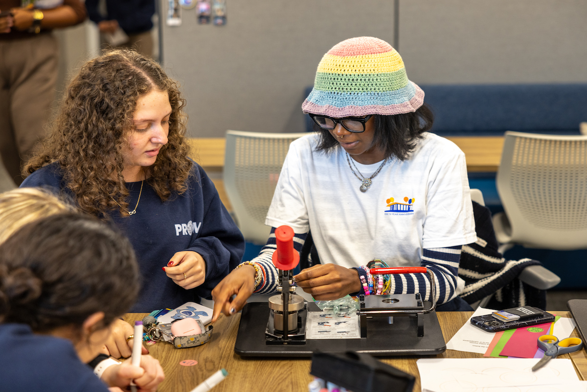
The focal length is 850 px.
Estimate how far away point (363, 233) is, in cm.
225.8
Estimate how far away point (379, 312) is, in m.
1.824
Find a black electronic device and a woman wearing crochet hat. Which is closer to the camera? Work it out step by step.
Black electronic device: at (514, 318), depth: about 189.6 cm
Woman wearing crochet hat: at (367, 187), depth: about 224.4 cm
Comparison: 189.6 < 224.4
Closer to the camera: black electronic device
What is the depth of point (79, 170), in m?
2.048
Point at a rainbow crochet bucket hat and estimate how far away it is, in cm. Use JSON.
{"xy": [363, 82], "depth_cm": 206.6}
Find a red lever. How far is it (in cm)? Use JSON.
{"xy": [398, 270], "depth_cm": 185.5}
